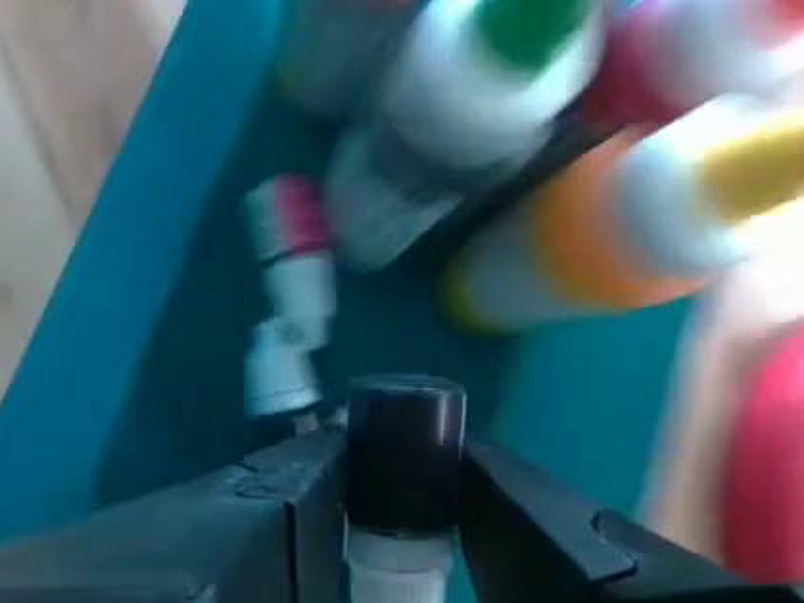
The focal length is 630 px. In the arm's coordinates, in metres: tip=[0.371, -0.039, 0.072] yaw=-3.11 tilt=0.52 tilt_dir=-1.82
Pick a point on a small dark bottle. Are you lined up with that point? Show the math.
Small dark bottle: at (403, 452)
Where the gripper would land: (407, 451)
Error right in the picture: about -0.004 m
Error up in the picture: about 0.001 m
Picture right, in the arm's axes = (cos(yaw), sin(yaw)) = (cos(-3.11), sin(-3.11)) = (-1.000, -0.032)
Picture up, in the arm's axes = (-sin(yaw), cos(yaw)) = (0.032, -1.000)
Move = error right * picture right + error up * picture up = -0.004 * (-1.000, -0.032) + 0.001 * (0.032, -1.000) = (0.004, -0.001) m
Goal = tip + move = (0.371, -0.039) + (0.004, -0.001) = (0.375, -0.040) m
Distance to move = sqrt(0.004^2 + (-0.001)^2) = 0.004 m
Lined up (within 0.02 m)? 0.004 < 0.02, so yes
